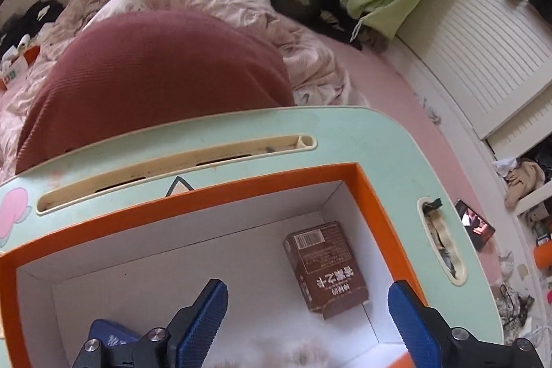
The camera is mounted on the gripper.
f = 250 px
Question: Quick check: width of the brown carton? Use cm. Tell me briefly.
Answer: I'd say 4.4 centimetres.

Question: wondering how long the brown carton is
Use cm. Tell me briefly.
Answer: 6.4 centimetres end to end.

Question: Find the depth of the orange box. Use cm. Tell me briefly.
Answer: About 14.9 centimetres.

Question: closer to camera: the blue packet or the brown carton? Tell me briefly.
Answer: Going with the blue packet.

